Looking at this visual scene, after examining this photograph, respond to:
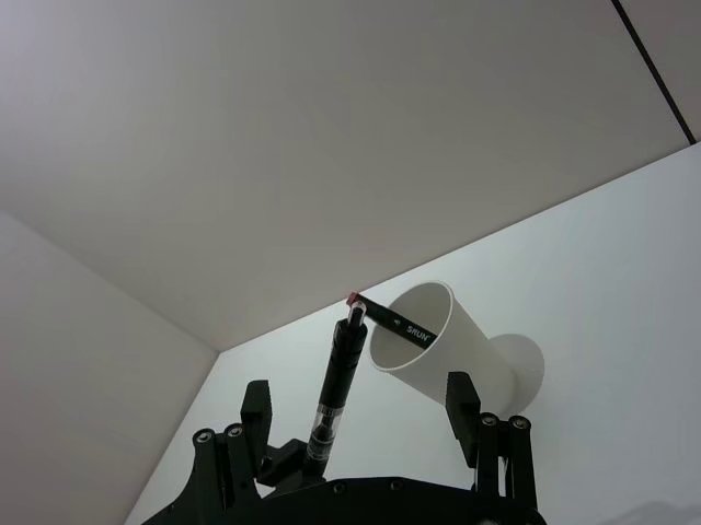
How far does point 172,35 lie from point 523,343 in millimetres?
488

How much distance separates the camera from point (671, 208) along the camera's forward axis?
380 millimetres

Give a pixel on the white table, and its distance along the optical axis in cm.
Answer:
[615,284], 37.3 cm

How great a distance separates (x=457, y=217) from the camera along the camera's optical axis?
0.55 m

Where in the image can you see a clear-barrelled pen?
(333, 395)

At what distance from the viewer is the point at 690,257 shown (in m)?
0.34

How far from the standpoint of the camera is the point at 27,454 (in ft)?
2.35

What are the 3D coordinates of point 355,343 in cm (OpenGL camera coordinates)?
(0.3, -3.3, -17.3)

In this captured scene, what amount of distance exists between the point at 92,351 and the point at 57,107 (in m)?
0.46

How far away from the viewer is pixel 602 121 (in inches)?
16.30

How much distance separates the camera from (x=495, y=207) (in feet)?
1.70

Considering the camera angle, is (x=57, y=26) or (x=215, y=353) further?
(x=215, y=353)

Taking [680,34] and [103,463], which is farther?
[103,463]

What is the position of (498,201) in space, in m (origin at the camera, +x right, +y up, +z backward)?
(0.180, 0.073, -0.513)

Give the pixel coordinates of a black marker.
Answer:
(395, 321)

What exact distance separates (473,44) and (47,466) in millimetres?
899

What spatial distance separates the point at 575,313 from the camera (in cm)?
38.5

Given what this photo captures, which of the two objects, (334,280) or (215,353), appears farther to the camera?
(215,353)

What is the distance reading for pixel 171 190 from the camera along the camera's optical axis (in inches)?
25.59

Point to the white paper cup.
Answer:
(448, 346)

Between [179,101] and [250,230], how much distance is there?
0.21 meters
